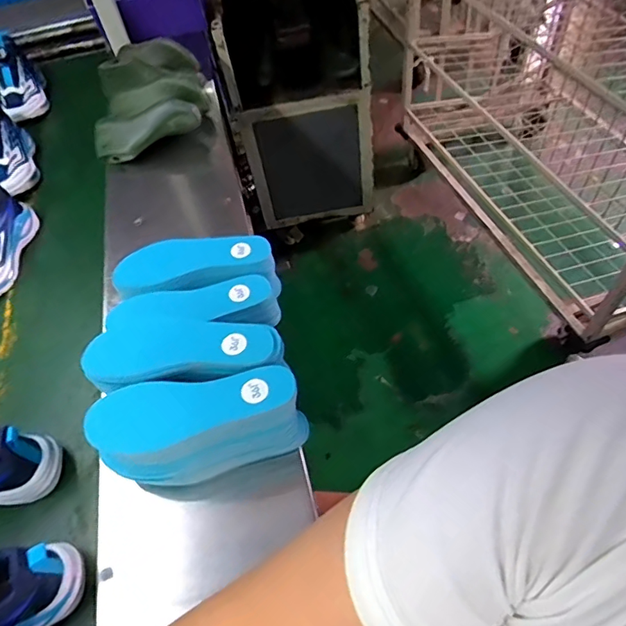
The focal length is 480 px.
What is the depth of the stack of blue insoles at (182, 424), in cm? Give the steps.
Endpoints: (90, 444), (305, 415)
Real size: about 23.3 cm
Apparent size = sqrt((305 - 90)^2 + (444 - 415)^2) = 217 px
Depth = focal length * real size / apparent size = 480 * 23.3 / 217 = 51.5 cm
